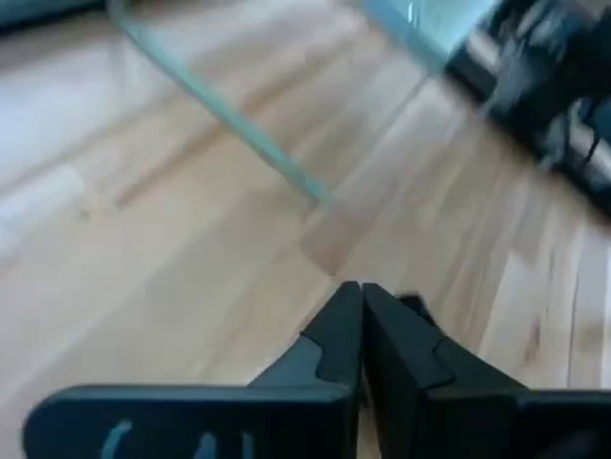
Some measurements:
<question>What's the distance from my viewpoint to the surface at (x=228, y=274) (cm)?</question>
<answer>approx. 27 centimeters</answer>
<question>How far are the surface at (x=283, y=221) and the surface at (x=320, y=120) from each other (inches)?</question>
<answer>approx. 5 inches</answer>
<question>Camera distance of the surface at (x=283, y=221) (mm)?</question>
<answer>approx. 309 millimeters</answer>
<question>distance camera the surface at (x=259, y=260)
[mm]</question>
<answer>approx. 285 millimeters</answer>
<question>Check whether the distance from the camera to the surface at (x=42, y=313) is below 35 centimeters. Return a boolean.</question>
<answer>true</answer>
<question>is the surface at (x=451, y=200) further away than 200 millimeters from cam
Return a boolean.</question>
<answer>true</answer>
